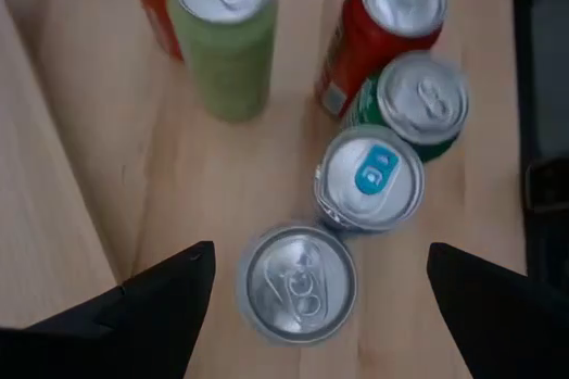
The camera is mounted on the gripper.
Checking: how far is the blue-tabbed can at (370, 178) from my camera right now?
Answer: 16.9 centimeters
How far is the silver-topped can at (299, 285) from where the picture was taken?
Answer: 17.3 centimeters
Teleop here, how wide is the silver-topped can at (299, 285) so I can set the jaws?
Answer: 5.9 centimeters
